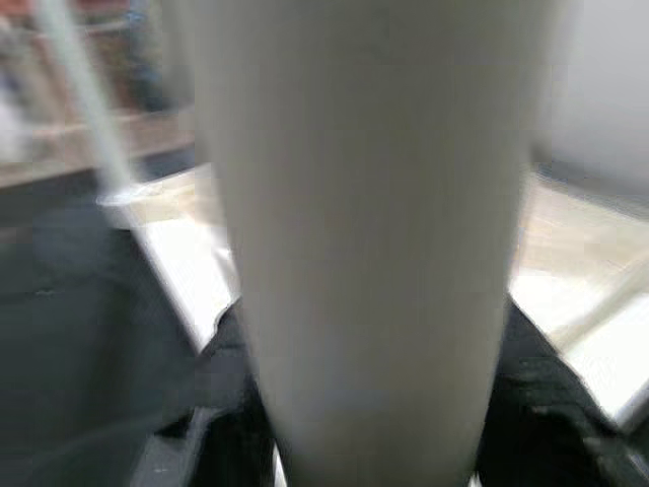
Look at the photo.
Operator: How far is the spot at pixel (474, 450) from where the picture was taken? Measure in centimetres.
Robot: The distance from the camera to the spot at pixel (474, 450) is 6.2 cm.
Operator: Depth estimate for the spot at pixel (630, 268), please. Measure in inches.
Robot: The spot at pixel (630, 268) has a depth from the camera of 10.7 in.
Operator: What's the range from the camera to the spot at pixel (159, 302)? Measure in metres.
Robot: The spot at pixel (159, 302) sits 0.315 m from the camera.
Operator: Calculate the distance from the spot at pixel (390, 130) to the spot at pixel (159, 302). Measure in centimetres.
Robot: As the crow flies, the spot at pixel (390, 130) to the spot at pixel (159, 302) is 31.2 cm.
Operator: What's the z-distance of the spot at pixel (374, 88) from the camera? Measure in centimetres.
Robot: The spot at pixel (374, 88) has a depth from the camera of 3.9 cm.
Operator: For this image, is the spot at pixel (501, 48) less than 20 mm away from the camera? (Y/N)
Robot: N
